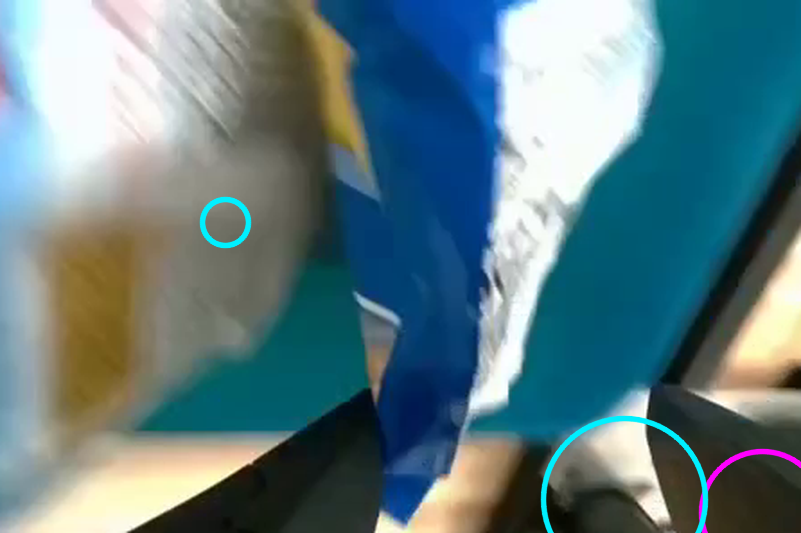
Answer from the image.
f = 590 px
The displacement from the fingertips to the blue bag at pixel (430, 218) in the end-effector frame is two centimetres to the left, four centimetres up and two centimetres back.
